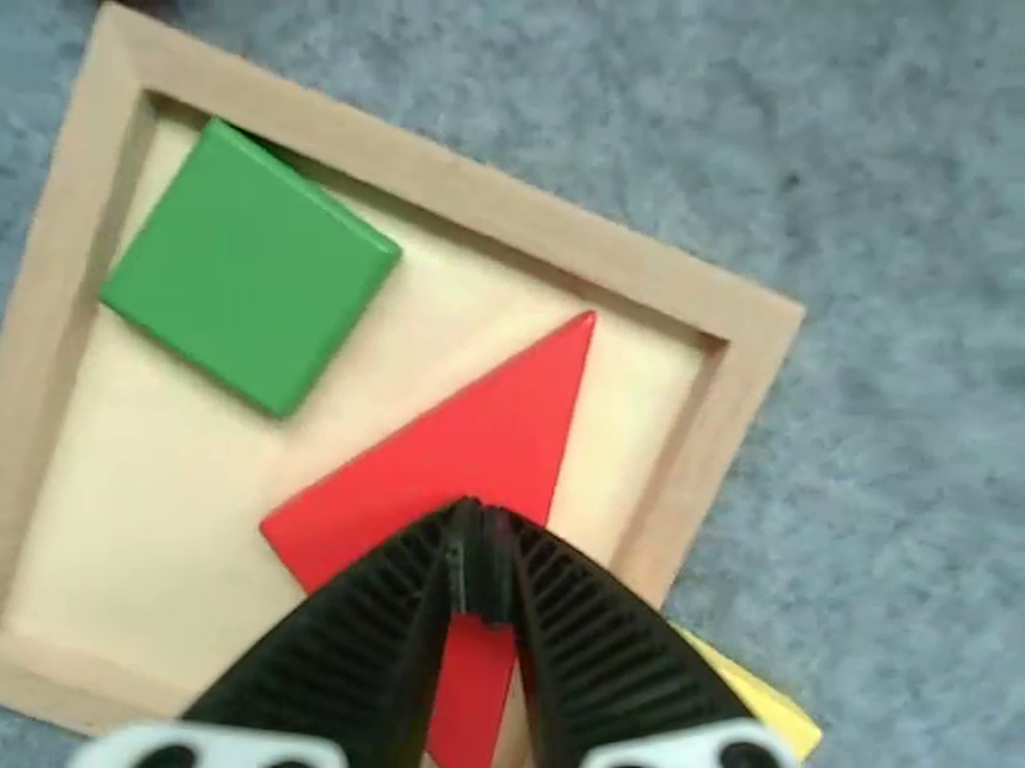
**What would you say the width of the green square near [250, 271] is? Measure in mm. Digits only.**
35

